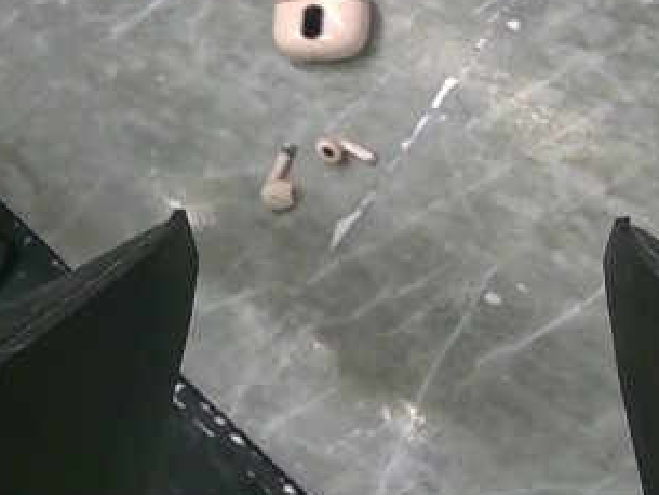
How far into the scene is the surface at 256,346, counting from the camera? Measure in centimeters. 46.5 cm
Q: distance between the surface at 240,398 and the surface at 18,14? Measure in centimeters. 28.7 cm
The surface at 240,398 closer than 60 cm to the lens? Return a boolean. true
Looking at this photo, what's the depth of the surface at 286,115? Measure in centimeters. 47.3 cm
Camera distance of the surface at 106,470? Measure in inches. 4.6 in
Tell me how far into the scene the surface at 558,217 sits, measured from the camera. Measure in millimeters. 413 mm
